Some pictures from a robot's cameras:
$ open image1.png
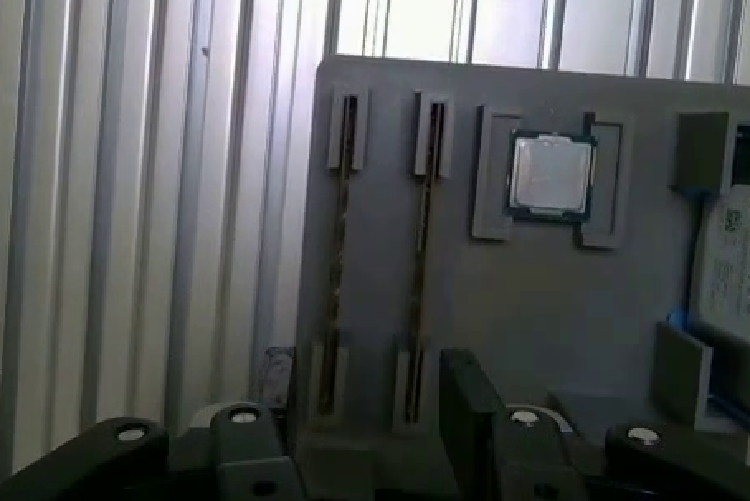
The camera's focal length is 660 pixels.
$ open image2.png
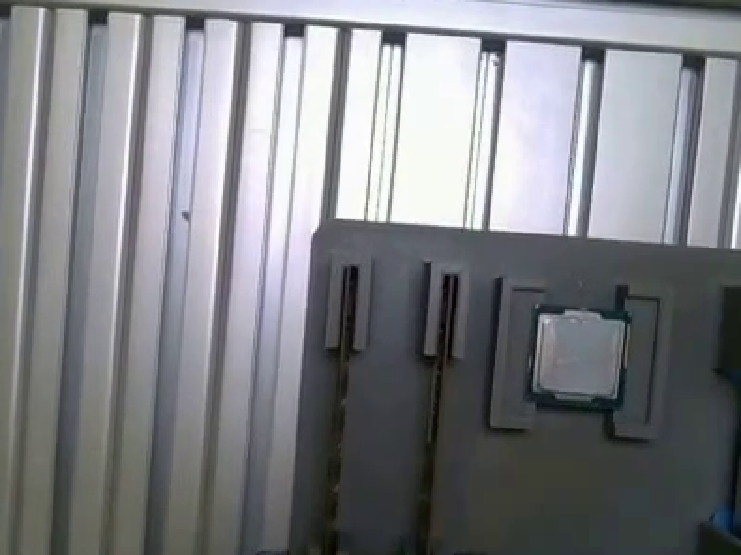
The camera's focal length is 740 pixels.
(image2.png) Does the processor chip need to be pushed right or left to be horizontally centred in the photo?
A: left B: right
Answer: A
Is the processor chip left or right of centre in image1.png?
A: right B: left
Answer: A
